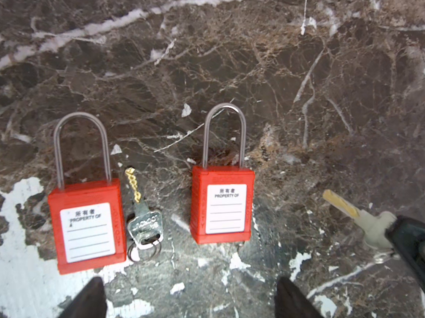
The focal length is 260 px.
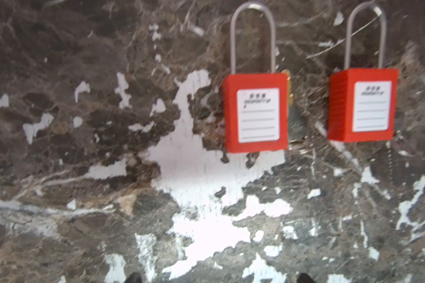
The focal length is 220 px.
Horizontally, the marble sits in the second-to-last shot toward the right.
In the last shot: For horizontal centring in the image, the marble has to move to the right.
